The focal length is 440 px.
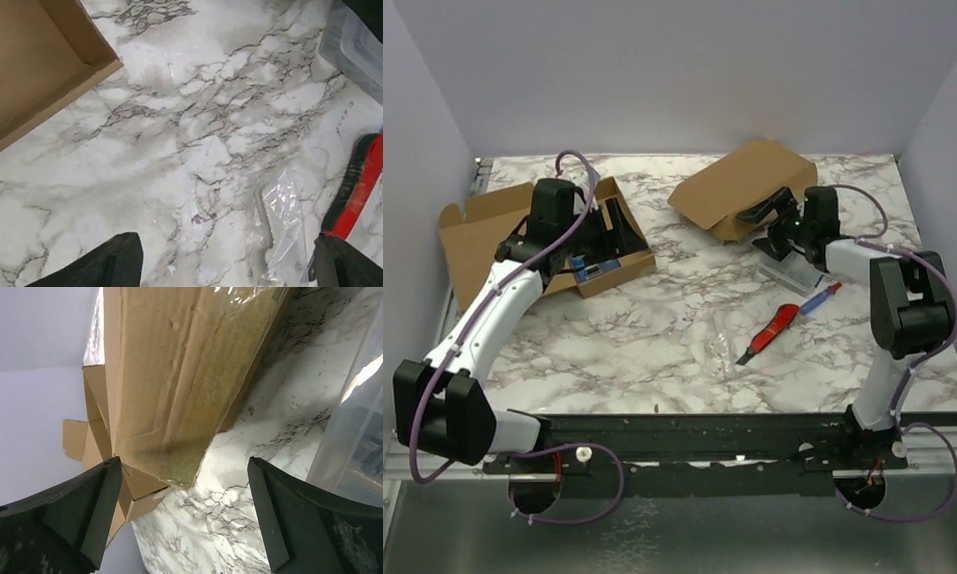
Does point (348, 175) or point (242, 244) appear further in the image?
point (348, 175)

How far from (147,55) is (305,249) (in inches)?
9.74

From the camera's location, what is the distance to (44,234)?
0.310 meters

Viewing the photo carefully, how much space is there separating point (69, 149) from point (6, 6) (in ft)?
0.316

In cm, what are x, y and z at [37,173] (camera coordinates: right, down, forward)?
(-10.3, 2.1, 31.0)

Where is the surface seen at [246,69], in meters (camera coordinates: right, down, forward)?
(0.049, -0.066, 0.400)

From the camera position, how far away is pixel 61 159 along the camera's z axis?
0.318 meters

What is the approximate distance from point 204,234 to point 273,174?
9.3 centimetres

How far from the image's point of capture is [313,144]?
17.52 inches

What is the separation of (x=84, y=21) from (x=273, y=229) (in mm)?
254

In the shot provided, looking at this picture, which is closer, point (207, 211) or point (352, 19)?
point (207, 211)

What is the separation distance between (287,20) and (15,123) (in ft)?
0.882

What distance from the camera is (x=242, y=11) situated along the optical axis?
39.8 centimetres

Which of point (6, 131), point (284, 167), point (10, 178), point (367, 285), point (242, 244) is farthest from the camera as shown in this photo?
point (284, 167)

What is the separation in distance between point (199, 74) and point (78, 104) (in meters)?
0.104

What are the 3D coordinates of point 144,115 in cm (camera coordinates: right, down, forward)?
(-3.5, -2.1, 35.0)

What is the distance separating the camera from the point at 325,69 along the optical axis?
0.454 m

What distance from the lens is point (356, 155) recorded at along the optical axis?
466mm

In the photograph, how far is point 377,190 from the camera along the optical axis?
1.646ft

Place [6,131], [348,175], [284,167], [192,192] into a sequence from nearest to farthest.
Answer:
[6,131] < [192,192] < [284,167] < [348,175]

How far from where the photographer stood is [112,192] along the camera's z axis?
13.22 inches

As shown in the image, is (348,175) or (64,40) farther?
(348,175)

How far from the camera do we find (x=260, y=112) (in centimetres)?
40.8
